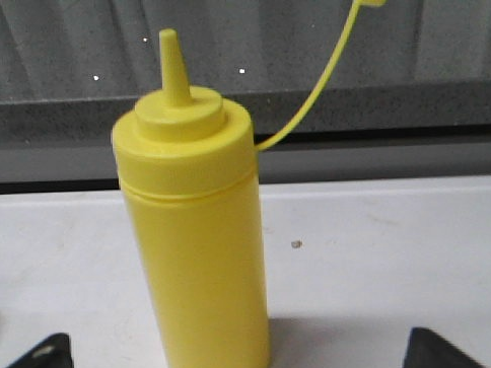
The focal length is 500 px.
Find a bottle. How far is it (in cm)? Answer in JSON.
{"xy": [185, 152], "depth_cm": 19.2}
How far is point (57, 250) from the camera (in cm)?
41.7
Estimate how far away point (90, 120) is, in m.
0.43
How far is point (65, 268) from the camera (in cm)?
39.9
